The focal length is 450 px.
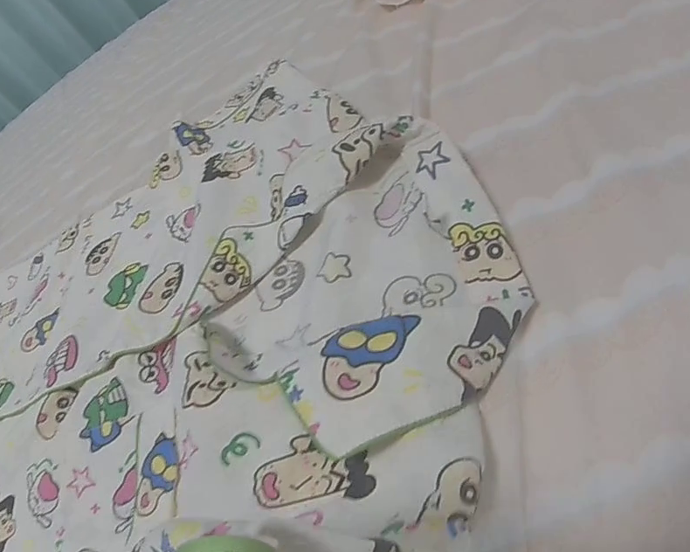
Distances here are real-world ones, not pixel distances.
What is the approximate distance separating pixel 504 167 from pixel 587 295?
0.110 m

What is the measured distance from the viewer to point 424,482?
0.620ft

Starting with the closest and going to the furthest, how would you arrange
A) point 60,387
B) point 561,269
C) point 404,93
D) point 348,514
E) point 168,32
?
point 348,514, point 561,269, point 60,387, point 404,93, point 168,32

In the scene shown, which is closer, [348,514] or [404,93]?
[348,514]

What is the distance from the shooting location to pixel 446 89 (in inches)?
15.10

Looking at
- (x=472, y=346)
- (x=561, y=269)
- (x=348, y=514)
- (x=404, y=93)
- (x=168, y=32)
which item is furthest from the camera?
(x=168, y=32)

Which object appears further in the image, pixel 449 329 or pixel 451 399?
pixel 449 329

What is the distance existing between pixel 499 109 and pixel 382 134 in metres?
0.101

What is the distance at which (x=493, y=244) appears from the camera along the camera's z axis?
0.259 m

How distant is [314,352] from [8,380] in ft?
1.136

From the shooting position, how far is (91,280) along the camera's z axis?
0.402m

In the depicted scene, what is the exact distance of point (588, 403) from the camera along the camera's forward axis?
20.5cm

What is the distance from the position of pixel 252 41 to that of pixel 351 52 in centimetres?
21.1

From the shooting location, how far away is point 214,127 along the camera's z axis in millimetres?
481

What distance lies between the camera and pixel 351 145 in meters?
0.321

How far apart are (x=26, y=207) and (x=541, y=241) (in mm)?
729

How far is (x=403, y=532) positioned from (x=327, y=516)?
3.6 cm

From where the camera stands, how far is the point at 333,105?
1.261 feet

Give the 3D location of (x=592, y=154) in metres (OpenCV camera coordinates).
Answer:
(0.162, -0.081, 0.292)

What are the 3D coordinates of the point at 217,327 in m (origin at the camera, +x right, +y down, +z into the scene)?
(-0.086, 0.034, 0.303)

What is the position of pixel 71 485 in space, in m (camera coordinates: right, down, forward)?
(-0.189, 0.146, 0.256)

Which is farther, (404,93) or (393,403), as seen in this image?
(404,93)

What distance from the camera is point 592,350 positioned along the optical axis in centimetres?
21.9
